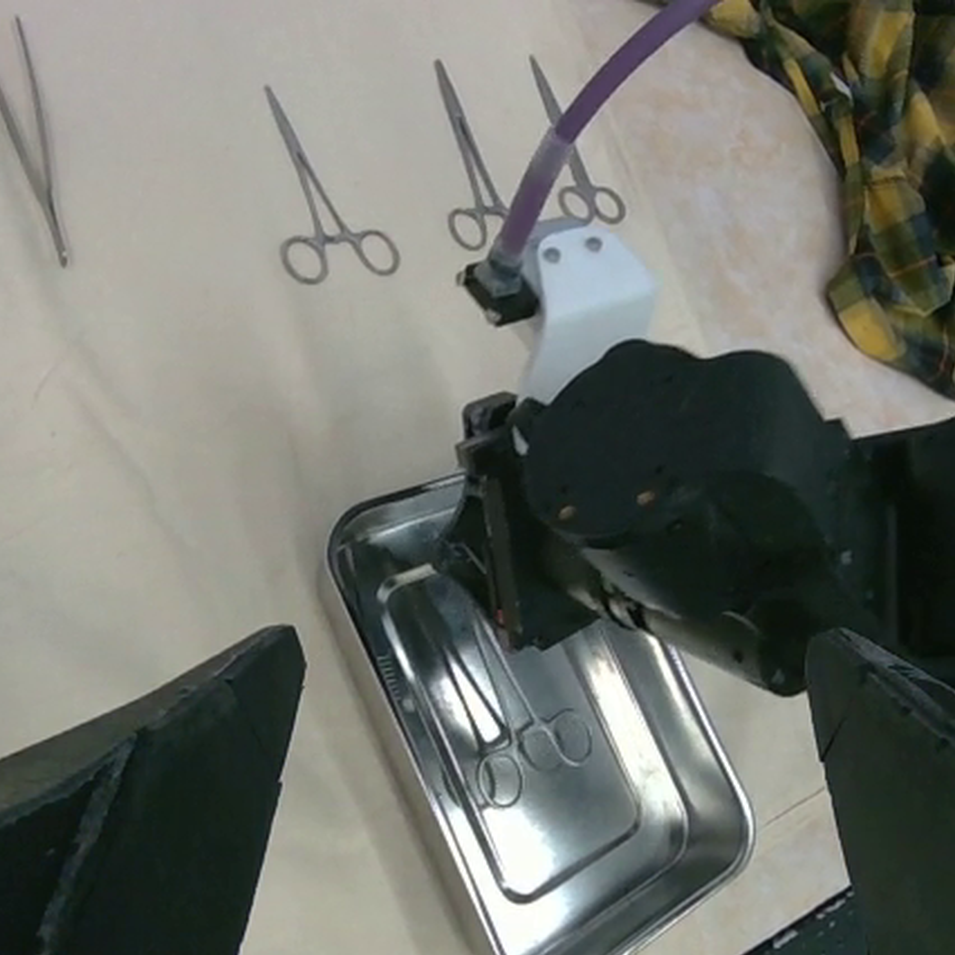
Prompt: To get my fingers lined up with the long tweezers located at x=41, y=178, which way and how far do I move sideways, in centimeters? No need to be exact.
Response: Left 25 centimeters.

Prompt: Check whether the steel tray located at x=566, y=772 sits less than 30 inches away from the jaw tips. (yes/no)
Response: Yes.

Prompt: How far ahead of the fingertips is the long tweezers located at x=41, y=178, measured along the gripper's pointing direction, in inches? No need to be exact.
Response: About 13 inches.

